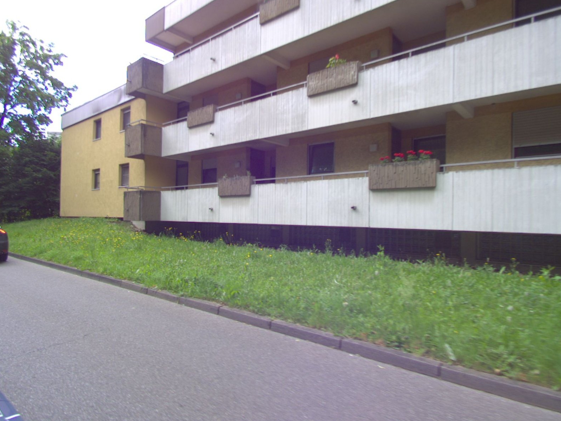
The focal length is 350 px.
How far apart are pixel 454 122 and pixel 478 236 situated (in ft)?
9.31

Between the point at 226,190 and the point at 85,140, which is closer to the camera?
the point at 226,190

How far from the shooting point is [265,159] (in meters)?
14.9

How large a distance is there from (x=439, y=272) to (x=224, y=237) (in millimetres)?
9779

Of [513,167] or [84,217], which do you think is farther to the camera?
[84,217]

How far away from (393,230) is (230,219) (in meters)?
5.32

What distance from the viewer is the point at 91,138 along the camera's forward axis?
64.5 feet

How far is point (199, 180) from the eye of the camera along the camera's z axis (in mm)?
15848

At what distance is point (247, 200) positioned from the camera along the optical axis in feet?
38.5

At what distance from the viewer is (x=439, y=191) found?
8.00 m

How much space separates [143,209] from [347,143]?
28.7ft

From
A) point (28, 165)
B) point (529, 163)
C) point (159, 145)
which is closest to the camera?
point (529, 163)

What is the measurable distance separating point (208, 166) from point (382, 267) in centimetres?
1018

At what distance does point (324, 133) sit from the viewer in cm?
1165

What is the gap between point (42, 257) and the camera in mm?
10510

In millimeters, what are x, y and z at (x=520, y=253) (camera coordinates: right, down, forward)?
(5562, 972, 8477)

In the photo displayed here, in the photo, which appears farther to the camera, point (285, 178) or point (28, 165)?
point (28, 165)

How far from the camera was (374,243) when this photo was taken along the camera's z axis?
10.7 meters

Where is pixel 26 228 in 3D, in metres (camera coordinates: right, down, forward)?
(-13.47, 0.92, 18.12)

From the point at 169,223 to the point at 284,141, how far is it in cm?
775

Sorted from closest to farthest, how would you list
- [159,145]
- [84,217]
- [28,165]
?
1. [159,145]
2. [84,217]
3. [28,165]

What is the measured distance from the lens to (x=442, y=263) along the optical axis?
7.73 m

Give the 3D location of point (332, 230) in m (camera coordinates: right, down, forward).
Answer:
(1.71, 0.63, 11.80)
